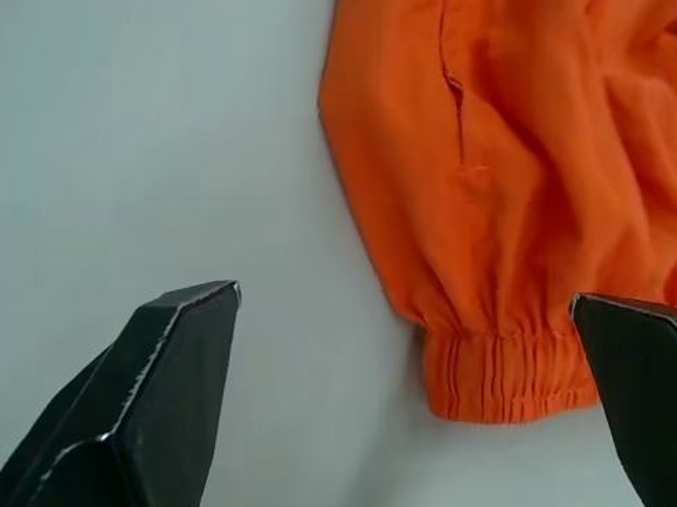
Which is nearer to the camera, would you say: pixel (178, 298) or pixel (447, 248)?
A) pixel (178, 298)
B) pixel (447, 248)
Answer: A
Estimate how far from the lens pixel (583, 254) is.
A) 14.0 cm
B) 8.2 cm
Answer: A
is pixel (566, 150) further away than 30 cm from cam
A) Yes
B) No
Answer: B
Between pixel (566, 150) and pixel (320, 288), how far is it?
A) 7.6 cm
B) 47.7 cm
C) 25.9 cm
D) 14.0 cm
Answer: A
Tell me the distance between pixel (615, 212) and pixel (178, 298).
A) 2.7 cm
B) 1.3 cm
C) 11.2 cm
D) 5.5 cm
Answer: C
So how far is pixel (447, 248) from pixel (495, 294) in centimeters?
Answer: 1.9 cm
